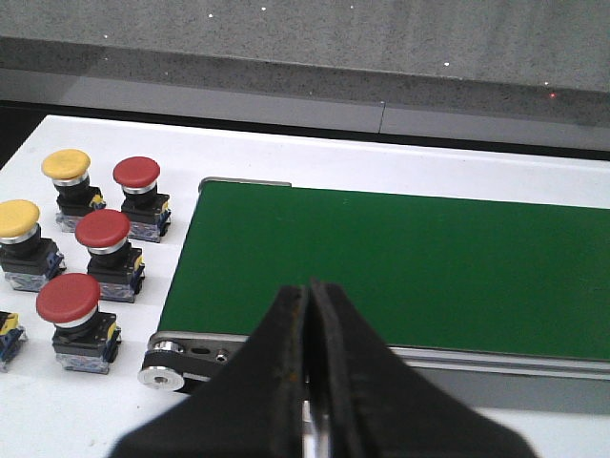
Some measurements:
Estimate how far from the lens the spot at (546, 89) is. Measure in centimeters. 52.0 cm
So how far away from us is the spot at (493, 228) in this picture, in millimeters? 384 mm
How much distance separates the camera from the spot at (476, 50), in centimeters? 57.7 cm
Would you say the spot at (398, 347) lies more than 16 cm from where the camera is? yep
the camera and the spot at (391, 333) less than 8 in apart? nope
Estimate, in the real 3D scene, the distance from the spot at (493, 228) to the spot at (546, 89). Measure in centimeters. 23.0 cm
